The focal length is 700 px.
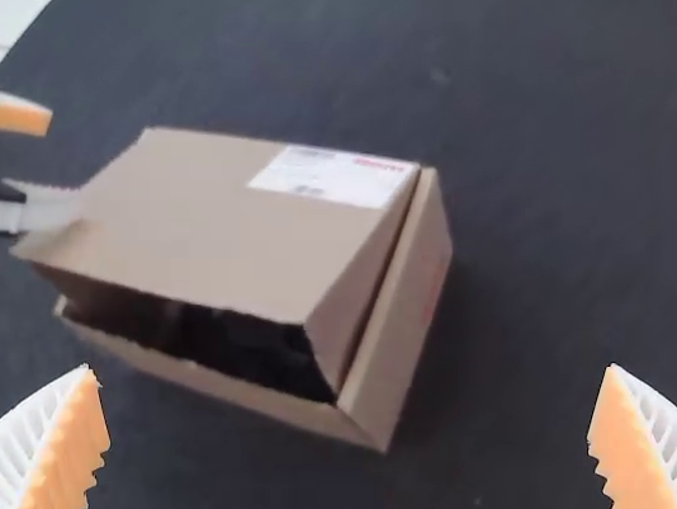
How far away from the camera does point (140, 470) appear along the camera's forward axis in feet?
1.262

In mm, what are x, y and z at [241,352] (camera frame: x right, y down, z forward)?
(-56, 56, 397)

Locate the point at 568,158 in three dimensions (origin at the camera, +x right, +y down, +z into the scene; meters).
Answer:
(0.145, -0.062, 0.417)

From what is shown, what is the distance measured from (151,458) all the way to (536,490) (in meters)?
0.221

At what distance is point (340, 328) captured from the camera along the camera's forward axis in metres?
0.293

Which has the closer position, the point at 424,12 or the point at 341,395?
the point at 341,395

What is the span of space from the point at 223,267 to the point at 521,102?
0.822 feet

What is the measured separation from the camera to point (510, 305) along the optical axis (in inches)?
15.00

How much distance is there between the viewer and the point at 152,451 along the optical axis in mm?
389

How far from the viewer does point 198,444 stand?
38.5 cm

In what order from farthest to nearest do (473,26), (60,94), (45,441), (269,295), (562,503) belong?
(60,94)
(473,26)
(562,503)
(269,295)
(45,441)

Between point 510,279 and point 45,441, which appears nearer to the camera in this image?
point 45,441

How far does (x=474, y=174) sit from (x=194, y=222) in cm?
18.5

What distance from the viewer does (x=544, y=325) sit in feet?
1.215

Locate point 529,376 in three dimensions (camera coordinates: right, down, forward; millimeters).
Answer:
(102, 65, 359)

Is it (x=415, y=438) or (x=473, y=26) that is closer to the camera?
(x=415, y=438)

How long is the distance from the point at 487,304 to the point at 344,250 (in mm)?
126

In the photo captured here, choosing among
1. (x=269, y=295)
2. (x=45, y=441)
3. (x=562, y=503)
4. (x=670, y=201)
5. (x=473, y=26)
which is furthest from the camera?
(x=473, y=26)

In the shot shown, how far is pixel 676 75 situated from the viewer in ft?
1.404

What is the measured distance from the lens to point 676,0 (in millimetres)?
462

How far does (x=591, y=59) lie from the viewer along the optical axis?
45.0 centimetres

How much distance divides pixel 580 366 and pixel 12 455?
316 millimetres

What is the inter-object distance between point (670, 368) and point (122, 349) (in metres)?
0.306
